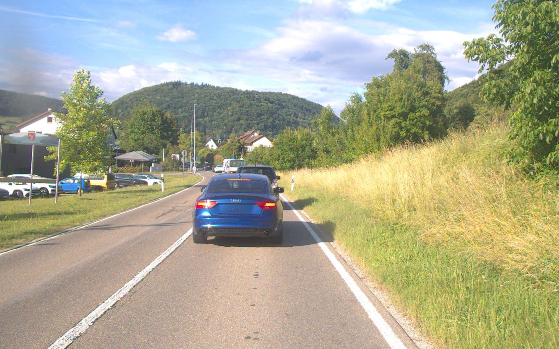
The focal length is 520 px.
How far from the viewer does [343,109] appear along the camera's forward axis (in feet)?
156

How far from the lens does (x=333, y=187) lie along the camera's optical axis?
25559 mm

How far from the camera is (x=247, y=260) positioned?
9007 mm

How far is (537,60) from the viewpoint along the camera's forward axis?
451 inches

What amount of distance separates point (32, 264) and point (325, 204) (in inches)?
459

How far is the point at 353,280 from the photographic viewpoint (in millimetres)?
7211

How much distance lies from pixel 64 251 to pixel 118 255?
3.44 ft

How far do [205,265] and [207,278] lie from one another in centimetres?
110

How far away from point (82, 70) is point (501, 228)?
3263cm

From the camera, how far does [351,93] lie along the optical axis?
1569 inches

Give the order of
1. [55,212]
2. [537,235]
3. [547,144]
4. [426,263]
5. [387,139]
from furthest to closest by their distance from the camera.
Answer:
[387,139] > [55,212] > [547,144] > [426,263] > [537,235]

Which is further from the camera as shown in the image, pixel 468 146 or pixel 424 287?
pixel 468 146

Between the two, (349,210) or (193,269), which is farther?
(349,210)

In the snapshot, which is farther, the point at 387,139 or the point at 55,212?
the point at 387,139

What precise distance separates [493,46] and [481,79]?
0.93 metres

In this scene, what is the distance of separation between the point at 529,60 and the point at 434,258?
5.98 m

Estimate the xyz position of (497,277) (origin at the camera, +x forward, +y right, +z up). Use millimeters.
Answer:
(6355, 2659, -1205)

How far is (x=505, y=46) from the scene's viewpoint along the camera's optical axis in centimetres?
1382

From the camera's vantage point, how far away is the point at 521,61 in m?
11.4

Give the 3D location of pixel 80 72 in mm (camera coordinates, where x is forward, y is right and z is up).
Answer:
(34797, -13123, 6400)

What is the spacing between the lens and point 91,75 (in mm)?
34960

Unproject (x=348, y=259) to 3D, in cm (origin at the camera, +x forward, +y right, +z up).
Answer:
(913, 120, -141)

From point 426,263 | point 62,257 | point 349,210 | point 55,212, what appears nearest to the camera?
point 426,263
